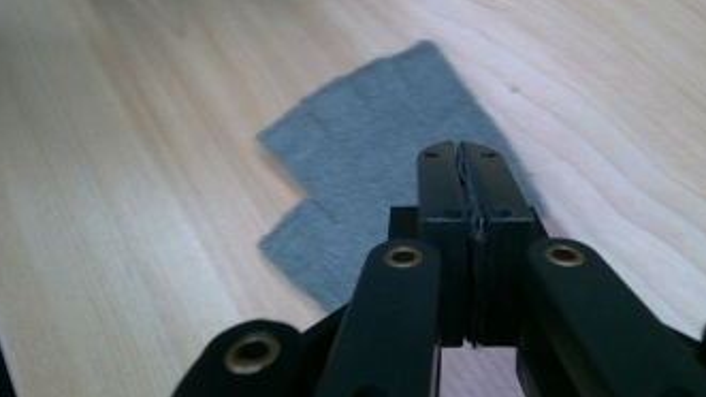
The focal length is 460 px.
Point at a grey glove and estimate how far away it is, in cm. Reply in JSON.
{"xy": [380, 135], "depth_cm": 19.9}
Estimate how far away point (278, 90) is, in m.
0.220
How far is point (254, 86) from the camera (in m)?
0.222
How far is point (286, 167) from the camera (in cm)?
19.8
